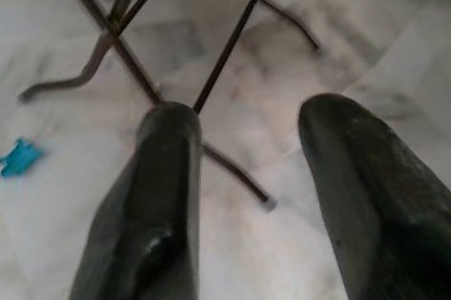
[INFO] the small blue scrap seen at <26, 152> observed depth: 80 centimetres
